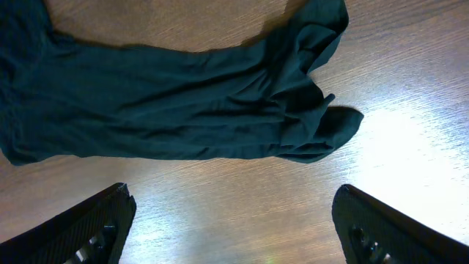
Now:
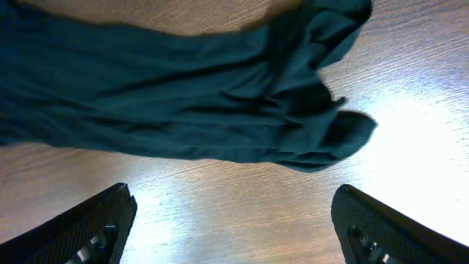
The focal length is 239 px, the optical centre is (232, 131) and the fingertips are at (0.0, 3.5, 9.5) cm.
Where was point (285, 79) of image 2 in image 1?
[281, 82]
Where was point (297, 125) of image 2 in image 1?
[294, 121]
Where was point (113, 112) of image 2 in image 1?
[134, 121]
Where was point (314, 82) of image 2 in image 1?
[306, 83]
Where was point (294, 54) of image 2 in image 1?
[287, 61]
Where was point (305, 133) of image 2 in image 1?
[302, 127]
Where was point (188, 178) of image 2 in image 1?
[191, 173]
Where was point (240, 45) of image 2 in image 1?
[242, 58]
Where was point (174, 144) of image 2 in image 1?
[189, 146]
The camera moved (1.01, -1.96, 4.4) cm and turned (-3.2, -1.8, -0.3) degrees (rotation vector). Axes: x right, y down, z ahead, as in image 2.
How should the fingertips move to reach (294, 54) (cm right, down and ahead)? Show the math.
In image 1: (287, 61)
Lens distortion: small
Without the rotation = (287, 61) rotated by (3.2, 1.8, 0.3) degrees = (296, 46)
Shift in y = 46 − 54 = -8 px, too small to triangulate
Estimated depth ≈ 22.5 cm
Right of the camera = (x − centre x) × depth ÷ focal length = (294 − 232) × 22.5 ÷ 239 = 5.8 cm
Down from the camera = (y − centre y) × depth ÷ focal length = (54 − 131) × 22.5 ÷ 239 = -7.2 cm
Offset = (right, down, depth) − fingertips = (5.8, -7.2, 22.5) − (0.0, 3.5, 9.5) = (5.8, -10.7, 13.0) cm
Is that point where the fingertips would close? no
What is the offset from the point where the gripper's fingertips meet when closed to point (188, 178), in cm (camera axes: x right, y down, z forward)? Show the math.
In image 1: (191, 173)
Lens distortion: small
Without the rotation = (191, 173) rotated by (3.2, 1.8, 0.3) degrees = (199, 159)
Shift in y = 159 − 178 = -19 px
Pixels from centre = 159 − 131 = 28 px
Depth = (focal length × move down − pixels from centre × move ahead) ÷ shift = (239 × (-1.96) − 28 × 4.4) ÷ (-19) = (-468.44 − 123.2) ÷ (-19) = -591.64 ÷ (-19) = 31.1 cm
Right of the camera = (x − centre x) × depth ÷ focal length = (188 − 232) × 31.1 ÷ 239 = -5.7 cm
Down from the camera = (y − centre y) × depth ÷ focal length = (178 − 131) × 31.1 ÷ 239 = 6.1 cm
Offset = (right, down, depth) − fingertips = (-5.7, 6.1, 31.1) − (0.0, 3.5, 9.5) = (-5.7, 2.6, 21.6) cm
Is that point where the fingertips would close? no
